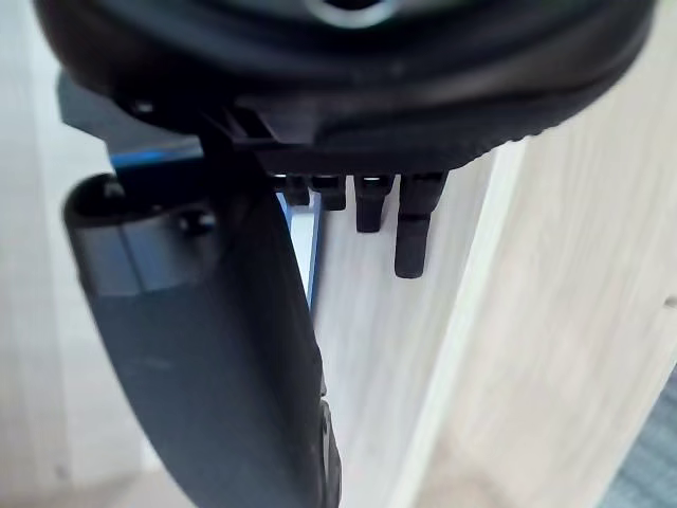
| camera range gap the spot at pixel (418, 279) over the spot at pixel (300, 339) | 12 cm. |
| depth reading for the spot at pixel (285, 258) | 6 cm. |
| line length the spot at pixel (285, 258) to the spot at pixel (418, 279) | 13 cm. |
| depth of the spot at pixel (206, 334) | 5 cm. |
| camera distance difference the spot at pixel (333, 456) vs the spot at pixel (221, 469) | 3 cm. |
